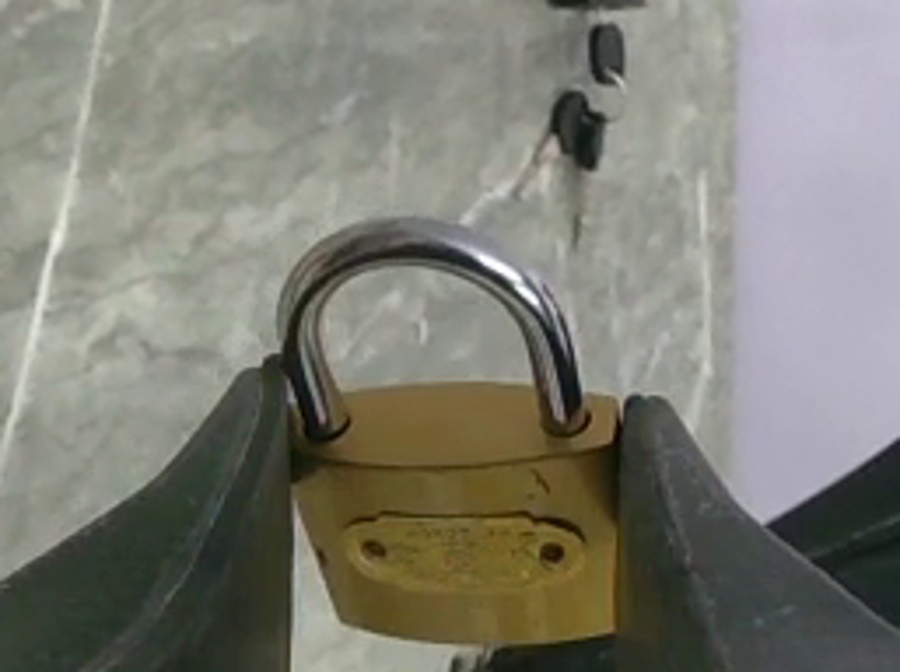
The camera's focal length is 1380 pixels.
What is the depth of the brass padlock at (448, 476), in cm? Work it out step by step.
True size ≈ 4.7 cm
Endpoints: (448, 225), (448, 642)
Size in the image = 642 − 225 = 417 px
Distance = focal length × true size ÷ size in the image = 1380 × 4.7 ÷ 417 = 15.6 cm
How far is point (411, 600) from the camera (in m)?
0.15
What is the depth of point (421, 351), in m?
0.46
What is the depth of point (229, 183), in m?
0.37
